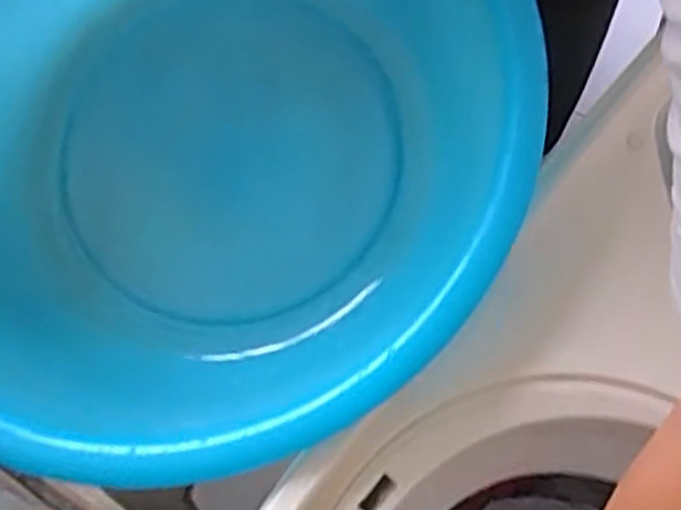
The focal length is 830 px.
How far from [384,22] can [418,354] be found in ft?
0.83

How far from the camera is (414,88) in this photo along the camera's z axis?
1.774ft

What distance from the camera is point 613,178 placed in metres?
0.45

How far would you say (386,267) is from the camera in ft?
1.68

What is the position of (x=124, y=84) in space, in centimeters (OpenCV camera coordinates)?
(-14.7, -11.9, 57.9)

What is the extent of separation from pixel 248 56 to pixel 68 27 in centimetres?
11.9

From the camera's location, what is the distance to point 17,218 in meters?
0.54

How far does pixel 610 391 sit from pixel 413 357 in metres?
0.10

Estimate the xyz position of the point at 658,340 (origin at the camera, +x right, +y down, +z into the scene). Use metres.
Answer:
(0.154, 0.041, 0.399)

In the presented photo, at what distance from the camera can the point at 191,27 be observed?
58.2cm

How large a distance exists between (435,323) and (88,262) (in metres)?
0.25

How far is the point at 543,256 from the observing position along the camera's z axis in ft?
1.43

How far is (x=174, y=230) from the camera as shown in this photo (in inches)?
22.45

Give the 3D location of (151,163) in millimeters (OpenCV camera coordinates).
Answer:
(-127, -64, 581)

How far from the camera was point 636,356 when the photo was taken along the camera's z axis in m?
0.40

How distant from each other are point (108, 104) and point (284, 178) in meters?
0.13

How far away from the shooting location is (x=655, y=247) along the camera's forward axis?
42.4 cm

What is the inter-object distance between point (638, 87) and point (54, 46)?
0.37 meters
